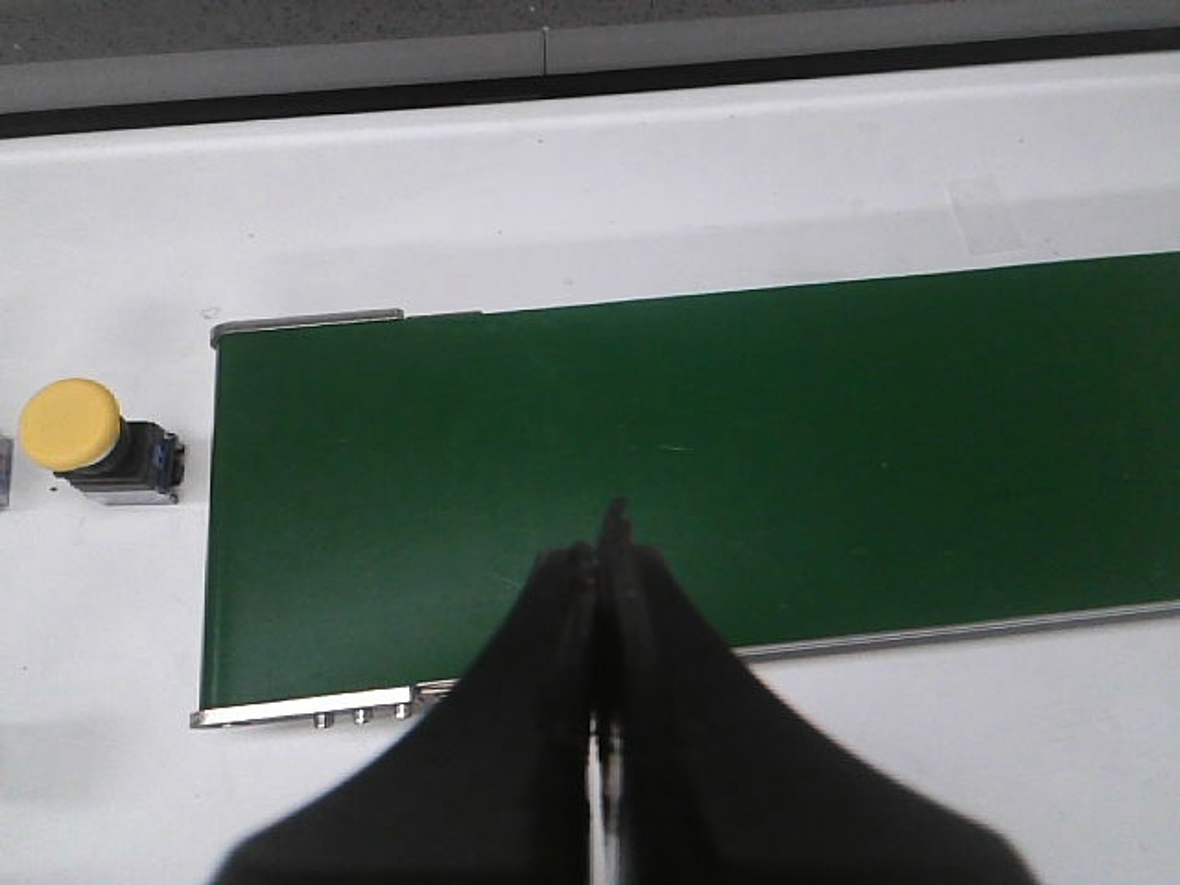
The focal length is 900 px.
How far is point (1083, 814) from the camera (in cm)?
38.1
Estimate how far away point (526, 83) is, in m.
0.513
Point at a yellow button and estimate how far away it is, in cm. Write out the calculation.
Position in the image: (70, 419)
Opposite edges: (21, 424), (118, 424)
Apparent span = 118 - 21 = 97 px
Real span ~ 3.6 cm
Depth = focal length * real span / apparent span = 900 * 3.6 / 97 = 33.4 cm
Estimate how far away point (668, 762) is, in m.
0.070
